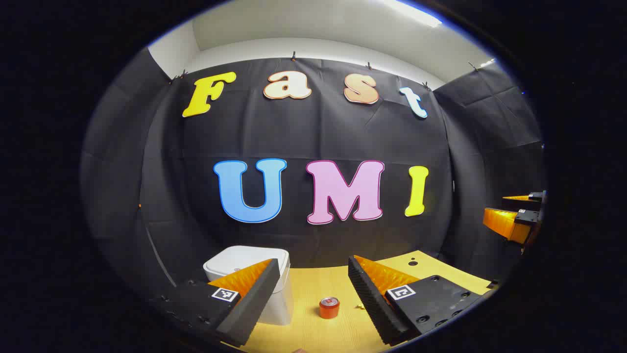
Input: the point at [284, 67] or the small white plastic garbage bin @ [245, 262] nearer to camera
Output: The small white plastic garbage bin @ [245, 262].
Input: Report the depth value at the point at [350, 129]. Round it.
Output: Roughly 67 cm.
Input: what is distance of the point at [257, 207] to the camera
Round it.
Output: Roughly 64 cm.
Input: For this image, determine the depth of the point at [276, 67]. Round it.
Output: Roughly 64 cm.
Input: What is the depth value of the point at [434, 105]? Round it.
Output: Roughly 70 cm.
